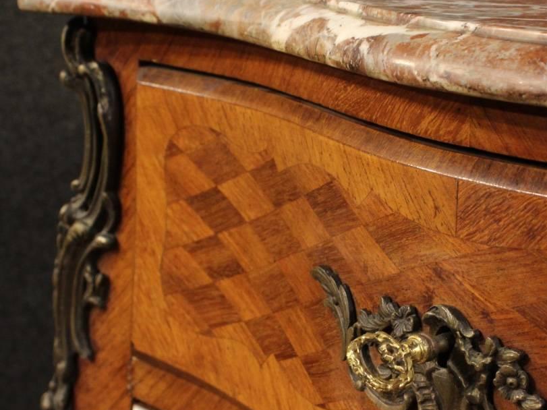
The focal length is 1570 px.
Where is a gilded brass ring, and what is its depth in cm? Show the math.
Pixel: (390, 359)
Opposite edges: (349, 365), (430, 353)
Span in the image = sqrt((430 - 349)**2 + (365 - 353)**2) = 82 px
Actual span ~ 3.7 cm
Depth = focal length * actual span / span in the image = 1570 * 3.7 / 82 = 70.8 cm
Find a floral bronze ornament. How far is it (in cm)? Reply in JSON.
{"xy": [82, 222], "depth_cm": 90.2}
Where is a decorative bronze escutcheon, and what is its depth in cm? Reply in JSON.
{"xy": [469, 382], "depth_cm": 68.6}
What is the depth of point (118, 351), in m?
0.928
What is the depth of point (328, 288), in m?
0.748
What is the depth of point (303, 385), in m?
0.794
